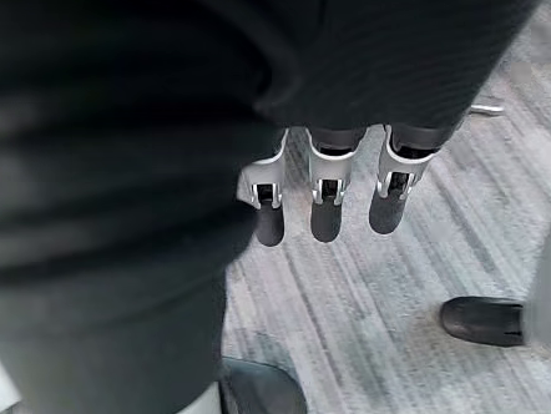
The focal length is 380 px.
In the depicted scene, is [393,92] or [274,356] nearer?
[393,92]

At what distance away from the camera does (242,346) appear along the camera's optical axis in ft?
2.193

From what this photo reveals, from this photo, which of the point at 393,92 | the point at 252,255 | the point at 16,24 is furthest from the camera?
the point at 252,255

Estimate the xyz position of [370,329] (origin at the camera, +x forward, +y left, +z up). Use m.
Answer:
(0.571, -0.150, -0.195)

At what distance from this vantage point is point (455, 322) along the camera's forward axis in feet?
1.639

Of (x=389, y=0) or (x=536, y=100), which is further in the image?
(x=536, y=100)

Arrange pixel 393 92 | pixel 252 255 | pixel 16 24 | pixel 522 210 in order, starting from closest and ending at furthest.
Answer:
pixel 16 24, pixel 393 92, pixel 522 210, pixel 252 255

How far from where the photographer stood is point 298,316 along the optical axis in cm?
63.7

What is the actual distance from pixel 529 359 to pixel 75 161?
0.591 metres

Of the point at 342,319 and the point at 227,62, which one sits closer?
the point at 227,62

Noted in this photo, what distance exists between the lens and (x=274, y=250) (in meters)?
0.705

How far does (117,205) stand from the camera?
0.048m

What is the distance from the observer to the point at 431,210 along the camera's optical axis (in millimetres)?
594

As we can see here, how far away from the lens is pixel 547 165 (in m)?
0.541

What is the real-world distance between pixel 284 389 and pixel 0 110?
57.7cm

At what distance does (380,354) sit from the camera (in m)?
0.550

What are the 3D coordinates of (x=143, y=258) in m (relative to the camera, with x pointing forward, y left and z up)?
(0.050, 0.017, -0.007)

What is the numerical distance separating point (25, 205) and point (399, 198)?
5.54 inches

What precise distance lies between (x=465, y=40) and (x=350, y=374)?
0.584 metres

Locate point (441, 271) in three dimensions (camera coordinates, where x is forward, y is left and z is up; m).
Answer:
(0.553, -0.253, -0.098)

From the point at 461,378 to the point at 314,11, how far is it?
0.572 m

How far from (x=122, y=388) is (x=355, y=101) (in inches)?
2.37

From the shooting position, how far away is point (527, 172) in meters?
0.550
